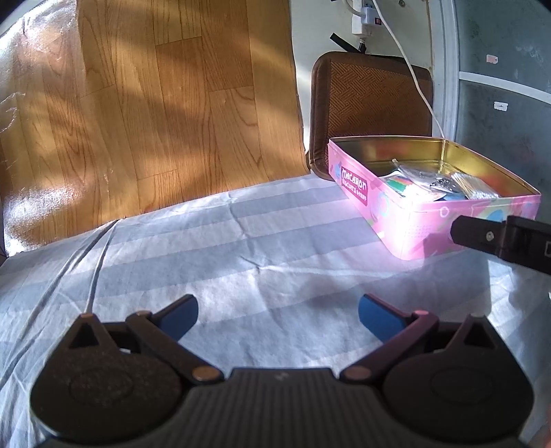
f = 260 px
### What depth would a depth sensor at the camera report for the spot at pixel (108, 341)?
About 0.064 meters.

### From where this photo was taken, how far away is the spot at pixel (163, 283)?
About 0.260 meters.

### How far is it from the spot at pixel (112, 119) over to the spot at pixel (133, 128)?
About 0.052 meters.

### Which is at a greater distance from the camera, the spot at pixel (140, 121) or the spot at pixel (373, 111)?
The spot at pixel (373, 111).

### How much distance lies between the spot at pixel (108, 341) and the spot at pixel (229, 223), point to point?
About 0.304 meters.

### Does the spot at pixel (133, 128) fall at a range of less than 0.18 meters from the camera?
No.

